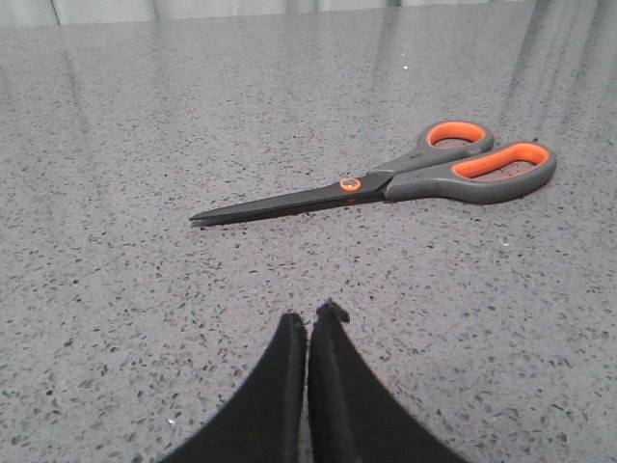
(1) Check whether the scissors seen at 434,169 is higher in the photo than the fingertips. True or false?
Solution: True.
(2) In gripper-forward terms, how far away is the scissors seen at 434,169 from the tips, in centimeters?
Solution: 14.4 centimeters or so.
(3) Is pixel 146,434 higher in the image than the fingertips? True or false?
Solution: False.
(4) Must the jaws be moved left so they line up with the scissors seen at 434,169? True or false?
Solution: False
